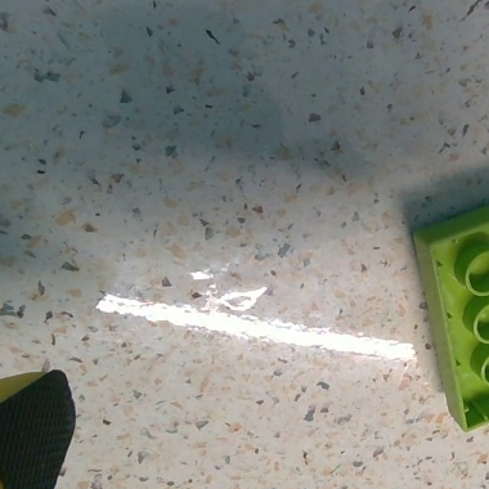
1. How far are you from the green brick at pixel column 487, row 312? Measure from the fingertips.
around 7.3 cm
